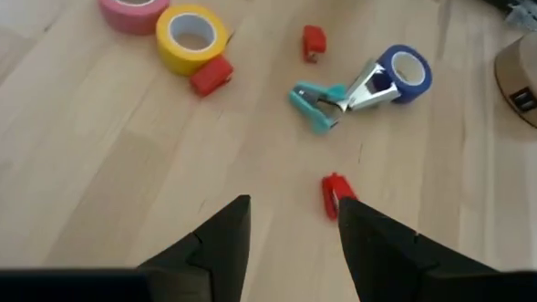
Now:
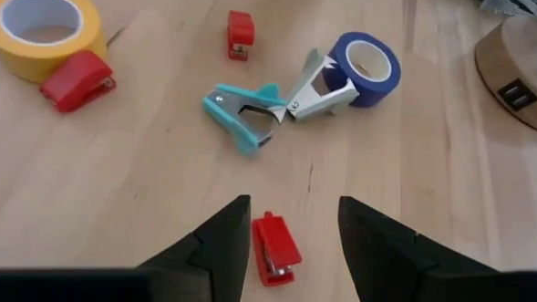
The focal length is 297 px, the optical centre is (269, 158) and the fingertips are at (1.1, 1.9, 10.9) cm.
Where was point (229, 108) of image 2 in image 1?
[309, 100]
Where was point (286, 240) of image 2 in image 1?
[347, 190]
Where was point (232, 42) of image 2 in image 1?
[307, 49]
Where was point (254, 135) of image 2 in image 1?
[328, 121]
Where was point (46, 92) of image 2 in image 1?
[193, 84]
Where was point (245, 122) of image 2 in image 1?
[320, 111]
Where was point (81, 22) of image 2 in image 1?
[215, 36]
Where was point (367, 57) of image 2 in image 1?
[407, 65]
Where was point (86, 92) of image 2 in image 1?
[216, 84]
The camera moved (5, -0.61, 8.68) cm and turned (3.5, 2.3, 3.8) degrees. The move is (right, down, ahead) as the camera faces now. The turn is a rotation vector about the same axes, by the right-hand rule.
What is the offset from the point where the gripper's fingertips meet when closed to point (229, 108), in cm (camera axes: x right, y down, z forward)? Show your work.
Same point in image 1: (309, 100)
Lens distortion: small
Corrected for the turn = (309, 100) rotated by (-3.5, -2.3, -3.8) degrees = (293, 117)
Shift in x = 293 - 229 = 64 px
Pixels from centre = 293 - 269 = 24 px
Depth = (focal length · move right - pixels from centre · move ahead) / shift = (297 · 5 - 24 · 8.68) / 64 = (1485 - 208.32) / 64 = 1276.68 / 64 = 19.9 cm
Right of the camera = (x - centre x) · depth / focal length = (229 - 269) · 19.9 / 297 = -2.7 cm
Down from the camera = (y - centre y) · depth / focal length = (108 - 158) · 19.9 / 297 = -3.4 cm
From the fingertips = (right, down, depth) - fingertips = (-2.7, -3.4, 19.9) - (1.1, 1.9, 10.9) = (-3.8, -5.3, 9.0) cm
Would the fingertips close on that exact spot? no
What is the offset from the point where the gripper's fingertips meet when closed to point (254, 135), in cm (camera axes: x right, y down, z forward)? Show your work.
Same point in image 1: (328, 121)
Lens distortion: small
Corrected for the turn = (328, 121) rotated by (-3.5, -2.3, -3.8) degrees = (313, 136)
Shift in x = 313 - 254 = 59 px
Pixels from centre = 313 - 269 = 44 px
Depth = (focal length · move right - pixels from centre · move ahead) / shift = (297 · 5 - 44 · 8.68) / 59 = (1485 - 381.92) / 59 = 1103.08 / 59 = 18.7 cm
Right of the camera = (x - centre x) · depth / focal length = (254 - 269) · 18.7 / 297 = -0.9 cm
Down from the camera = (y - centre y) · depth / focal length = (135 - 158) · 18.7 / 297 = -1.4 cm
From the fingertips = (right, down, depth) - fingertips = (-0.9, -1.4, 18.7) - (1.1, 1.9, 10.9) = (-2.0, -3.3, 7.8) cm
Would the fingertips close on that exact spot? no
